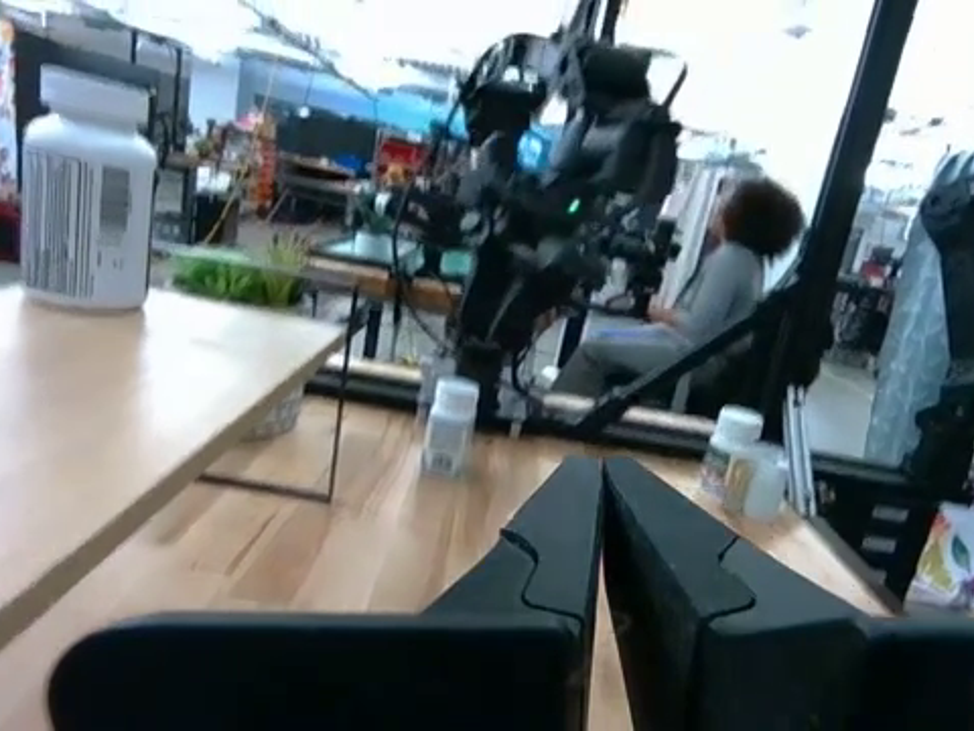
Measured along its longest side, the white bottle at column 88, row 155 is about 130 mm.
